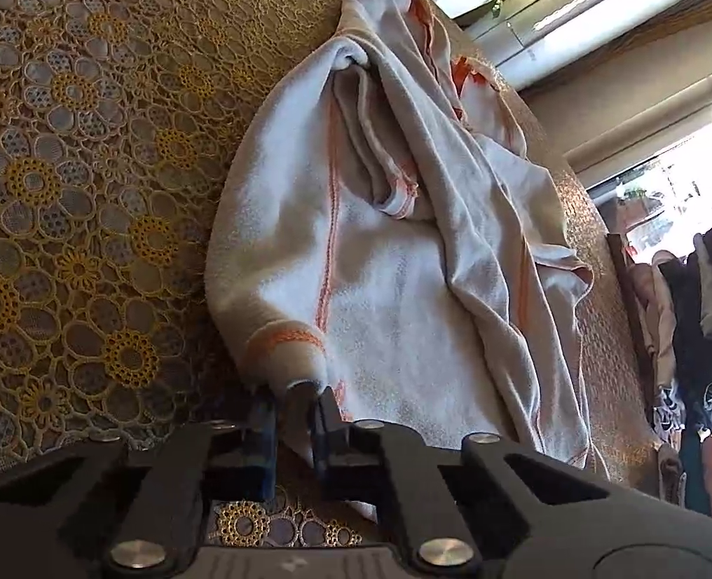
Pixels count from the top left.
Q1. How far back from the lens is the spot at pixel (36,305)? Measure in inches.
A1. Roughly 5.3 inches from the viewpoint.

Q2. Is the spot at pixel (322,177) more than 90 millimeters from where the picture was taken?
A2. yes

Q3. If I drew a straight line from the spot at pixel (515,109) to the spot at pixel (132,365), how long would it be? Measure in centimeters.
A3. They're about 68.5 centimeters apart.

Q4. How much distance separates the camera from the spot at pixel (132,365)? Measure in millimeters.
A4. Maybe 152 millimeters.

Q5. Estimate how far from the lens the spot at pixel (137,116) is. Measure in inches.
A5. Depth: 7.4 inches.

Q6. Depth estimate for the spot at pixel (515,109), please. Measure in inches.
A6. The camera is 27.6 inches from the spot at pixel (515,109).

